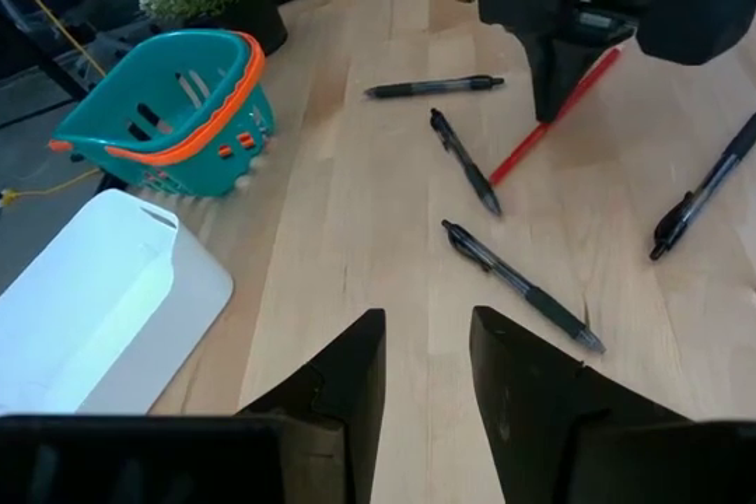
### Which one, up or down in the camera frame, makes the tool point straight at the white bin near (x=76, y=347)? Reply in plain English.
Down, in its own frame.

### Tell me how much farther the gripper must advance to line up with the black pen near (x=462, y=240). A rough figure will do. Reply in plain English.
Approximately 21 cm.

### how much further does the gripper need to advance to be level with the thin red pencil
A rough figure will do. Reply in plain English.
25 cm from the fingertips.

### Please estimate how far the white bin lies ahead of the gripper tips along its pointing axis. A rough figure will do. Reply in plain English.
I'd say 27 cm.

### Align with the white bin: left or right? Reply in plain English.
Left for the white bin.

### is the gripper right of the thin red pencil
no

### Sideways adjustment for the black pen near (x=462, y=240)? A rough figure will do. Reply in plain English.
5 cm to the right, roughly.

